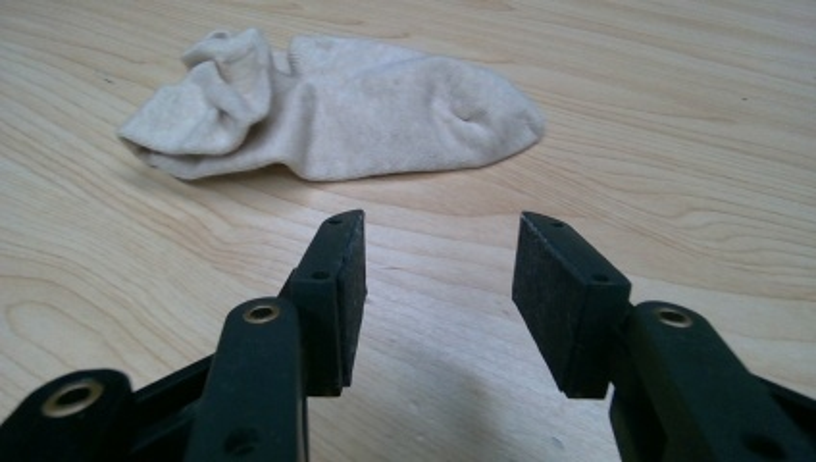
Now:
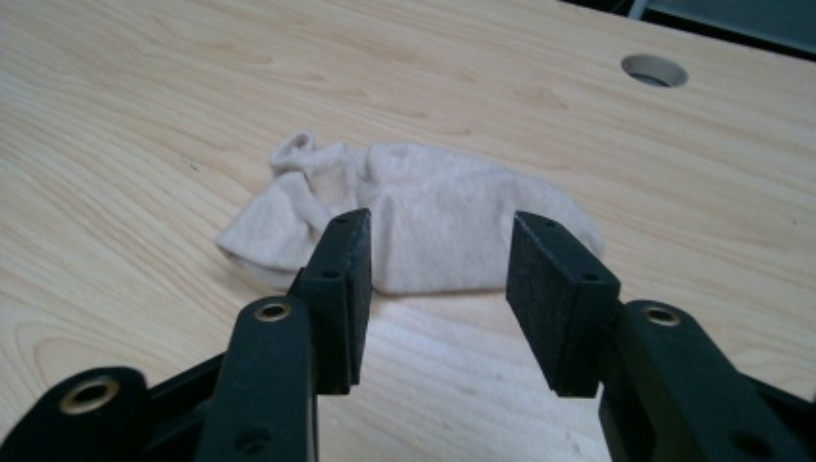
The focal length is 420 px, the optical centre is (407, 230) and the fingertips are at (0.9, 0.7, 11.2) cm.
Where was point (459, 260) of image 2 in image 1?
[385, 142]
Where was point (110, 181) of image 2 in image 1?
[14, 98]
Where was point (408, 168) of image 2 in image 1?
[334, 58]
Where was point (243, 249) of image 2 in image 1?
[147, 137]
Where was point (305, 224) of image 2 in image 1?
[215, 109]
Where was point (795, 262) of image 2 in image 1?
[743, 133]
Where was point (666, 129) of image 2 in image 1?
[617, 24]
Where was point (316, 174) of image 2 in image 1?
[229, 62]
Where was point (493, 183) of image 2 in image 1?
[423, 66]
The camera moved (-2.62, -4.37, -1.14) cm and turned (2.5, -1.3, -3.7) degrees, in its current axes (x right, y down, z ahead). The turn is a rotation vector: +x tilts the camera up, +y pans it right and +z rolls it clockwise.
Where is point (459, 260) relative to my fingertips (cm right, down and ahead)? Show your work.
Match in image 1: (385, 142)
Lens distortion: small
Without the rotation = (385, 142) rotated by (-2.5, 1.3, 3.7) degrees = (400, 160)
Shift in y = 160 - 260 = -100 px
Pixels from centre = 160 - 230 = -70 px
Depth = (focal length * move down - pixels from centre * move ahead) / shift = (420 * (-4.37) - (-70) * (-1.14)) / (-100) = (-1835.4 - 79.8) / (-100) = -1915.2 / (-100) = 19.2 cm
Right of the camera = (x - centre x) * depth / focal length = (459 - 407) * 19.2 / 420 = 2.4 cm
Down from the camera = (y - centre y) * depth / focal length = (260 - 230) * 19.2 / 420 = 1.4 cm
Offset = (right, down, depth) - fingertips = (2.4, 1.4, 19.2) - (0.9, 0.7, 11.2) = (1.5, 0.7, 8.0) cm
Between the fingers? no
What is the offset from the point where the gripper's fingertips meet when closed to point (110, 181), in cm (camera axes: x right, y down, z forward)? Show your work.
Match in image 1: (14, 98)
Lens distortion: small
Without the rotation = (14, 98) rotated by (-2.5, 1.3, 3.7) degrees = (45, 97)
Shift in y = 97 - 181 = -84 px
Pixels from centre = 97 - 230 = -133 px
Depth = (focal length * move down - pixels from centre * move ahead) / shift = (420 * (-4.37) - (-133) * (-1.14)) / (-84) = (-1835.4 - 151.62) / (-84) = -1987.02 / (-84) = 23.7 cm
Right of the camera = (x - centre x) * depth / focal length = (110 - 407) * 23.7 / 420 = -16.8 cm
Down from the camera = (y - centre y) * depth / focal length = (181 - 230) * 23.7 / 420 = -2.8 cm
Offset = (right, down, depth) - fingertips = (-16.8, -2.8, 23.7) - (0.9, 0.7, 11.2) = (-17.7, -3.5, 12.5) cm
Between the fingers? no
